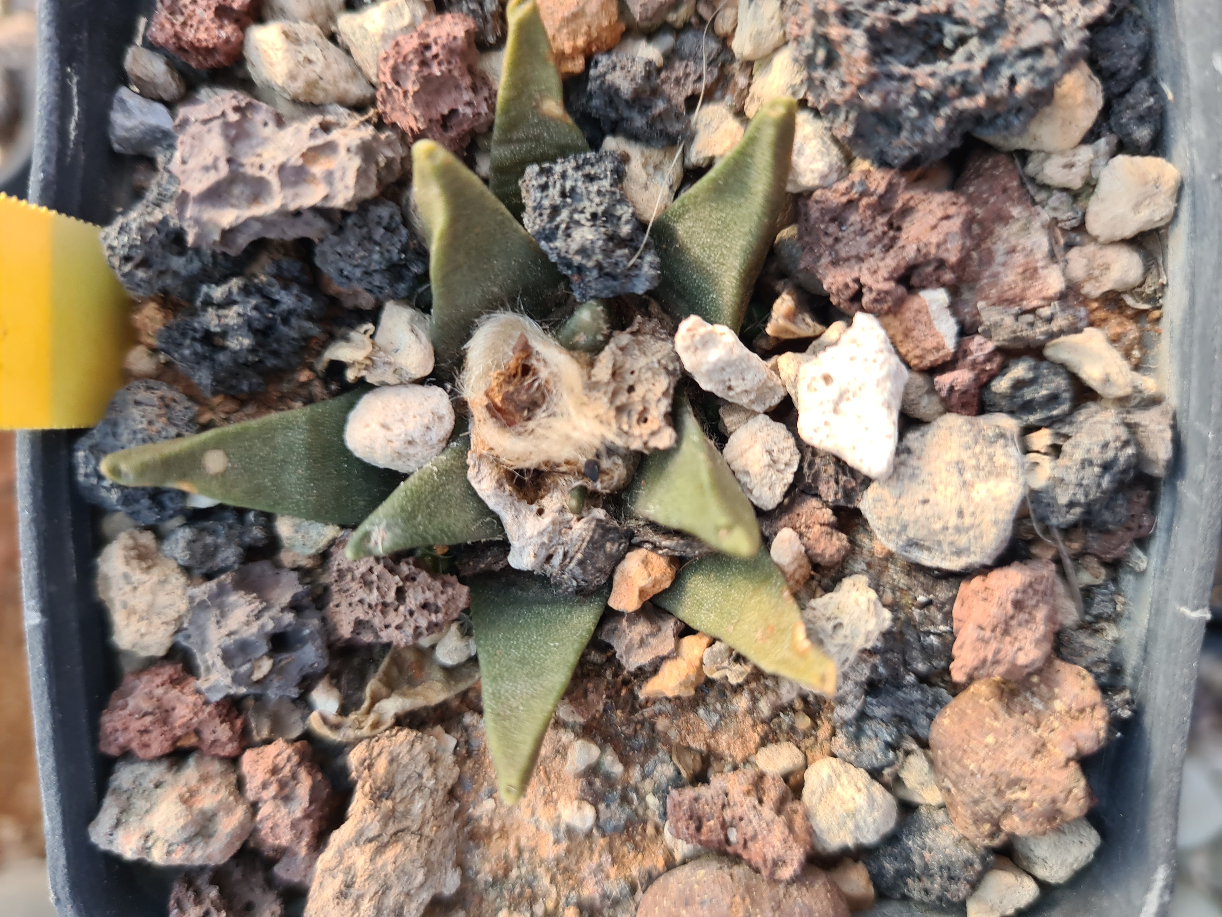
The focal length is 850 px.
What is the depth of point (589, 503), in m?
0.083
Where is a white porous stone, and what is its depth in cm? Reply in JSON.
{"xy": [854, 398], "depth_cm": 7.6}
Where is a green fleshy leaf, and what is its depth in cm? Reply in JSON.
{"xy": [268, 466], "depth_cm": 7.6}
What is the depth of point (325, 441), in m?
0.080
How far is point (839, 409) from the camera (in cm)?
7.6
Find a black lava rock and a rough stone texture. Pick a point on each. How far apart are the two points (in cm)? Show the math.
Black lava rock: pixel (245, 329), depth ~ 7.7 cm
Rough stone texture: pixel (273, 169), depth ~ 7.3 cm
Difference across the image ~ 1.4 cm
Depth difference = 7.7 - 7.3 = 0.4 cm
Straight-line distance = sqrt(difference across the image**2 + depth difference**2) = sqrt(1.4**2 + 0.4**2) = 1.5 cm
